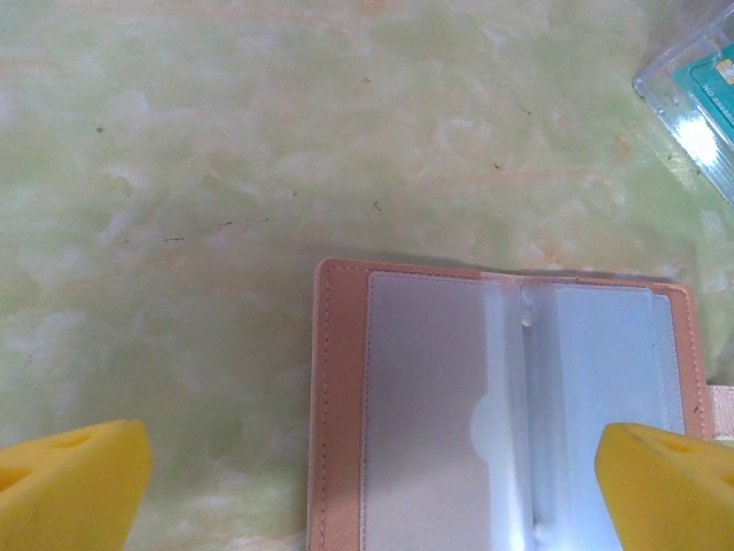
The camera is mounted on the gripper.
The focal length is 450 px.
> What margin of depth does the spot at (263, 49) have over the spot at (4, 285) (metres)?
0.032 metres
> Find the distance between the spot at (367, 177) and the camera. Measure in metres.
0.159 metres
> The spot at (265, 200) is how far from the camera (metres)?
0.148 metres
